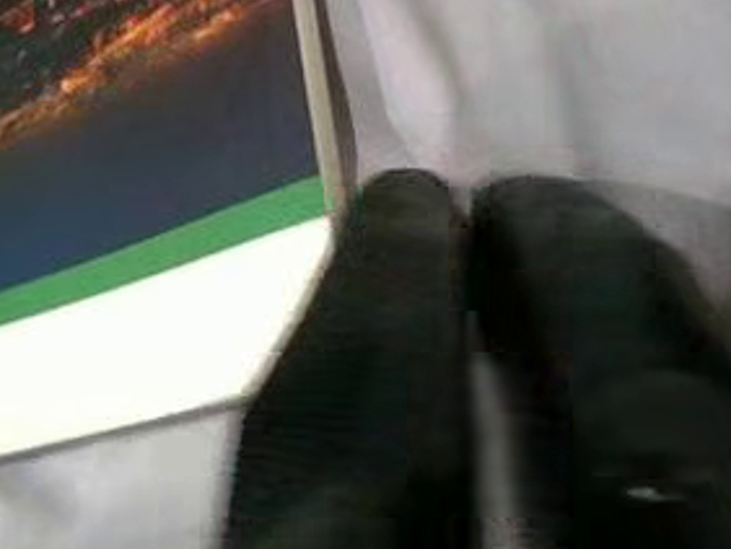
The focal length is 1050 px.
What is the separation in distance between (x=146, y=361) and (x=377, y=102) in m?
0.042

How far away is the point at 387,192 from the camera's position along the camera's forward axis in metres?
0.107

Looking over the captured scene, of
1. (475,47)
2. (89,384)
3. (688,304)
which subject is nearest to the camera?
(688,304)

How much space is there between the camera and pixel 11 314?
0.461 feet

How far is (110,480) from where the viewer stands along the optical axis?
0.131 metres

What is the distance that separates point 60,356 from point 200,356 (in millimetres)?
23

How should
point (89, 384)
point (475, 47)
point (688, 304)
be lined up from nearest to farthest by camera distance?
1. point (688, 304)
2. point (475, 47)
3. point (89, 384)

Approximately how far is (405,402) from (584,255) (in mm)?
27

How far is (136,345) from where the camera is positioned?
0.129 metres

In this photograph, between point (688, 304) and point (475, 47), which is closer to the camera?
point (688, 304)

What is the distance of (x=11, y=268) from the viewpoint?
0.141 m

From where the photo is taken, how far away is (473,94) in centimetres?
11.0

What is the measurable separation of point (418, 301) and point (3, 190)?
0.083m

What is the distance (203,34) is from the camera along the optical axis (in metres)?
0.127

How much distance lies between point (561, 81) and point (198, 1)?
0.049m

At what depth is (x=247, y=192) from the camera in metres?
0.121

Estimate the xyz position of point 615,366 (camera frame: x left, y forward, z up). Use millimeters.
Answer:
(-17, 71, -6)

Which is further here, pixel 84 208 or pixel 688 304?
pixel 84 208

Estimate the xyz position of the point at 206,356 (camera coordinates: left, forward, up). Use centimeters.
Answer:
(1.8, 12.3, -0.9)

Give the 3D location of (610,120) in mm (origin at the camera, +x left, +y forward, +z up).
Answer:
(-24, 102, 15)

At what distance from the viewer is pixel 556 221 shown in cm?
9.5
